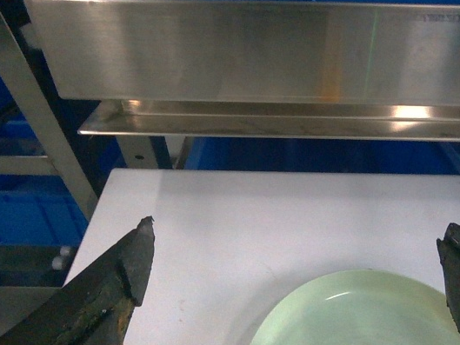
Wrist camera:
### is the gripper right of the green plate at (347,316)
No.

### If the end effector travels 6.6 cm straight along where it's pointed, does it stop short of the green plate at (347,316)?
Yes.

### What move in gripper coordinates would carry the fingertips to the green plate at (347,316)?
Right 5.3 cm, down 15.4 cm, forward 8.7 cm.

